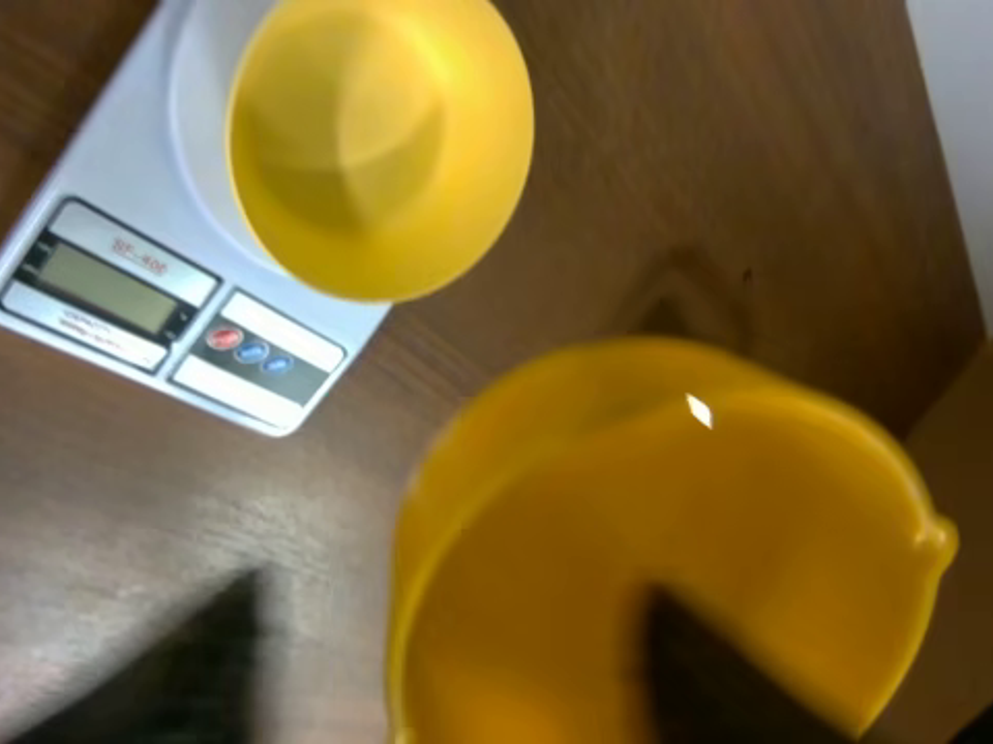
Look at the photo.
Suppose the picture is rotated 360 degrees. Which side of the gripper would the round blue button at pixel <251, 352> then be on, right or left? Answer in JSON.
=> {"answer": "left"}
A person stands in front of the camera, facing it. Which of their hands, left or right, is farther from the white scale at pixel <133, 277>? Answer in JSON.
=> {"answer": "left"}
